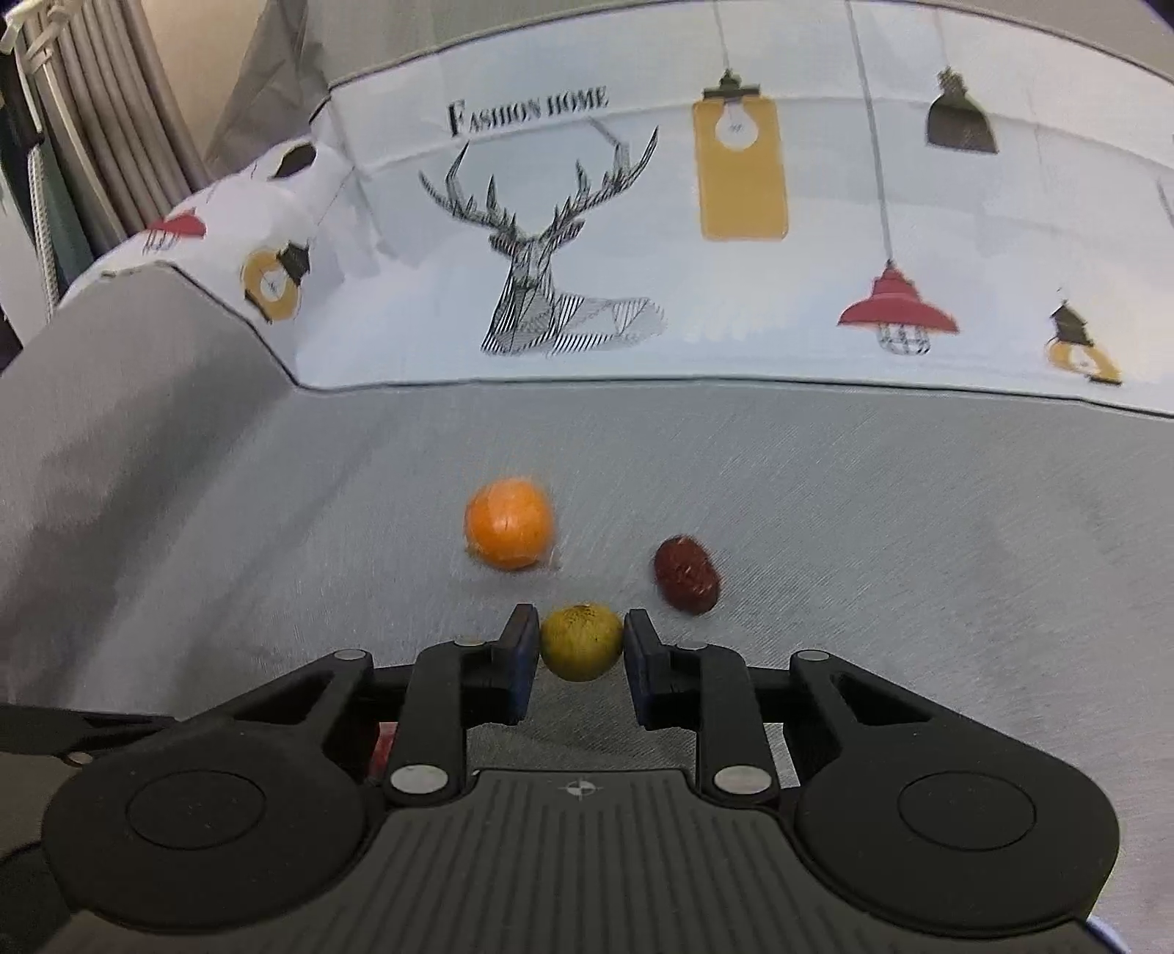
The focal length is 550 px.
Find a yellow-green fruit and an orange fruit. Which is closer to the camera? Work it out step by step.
Yellow-green fruit: at (580, 637), depth ≈ 13.3 cm
Orange fruit: at (507, 514), depth ≈ 22.4 cm
Comparison: 13.3 < 22.4
Closer to the camera: yellow-green fruit
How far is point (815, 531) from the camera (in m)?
0.22
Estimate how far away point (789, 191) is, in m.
0.32
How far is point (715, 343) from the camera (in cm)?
32.0
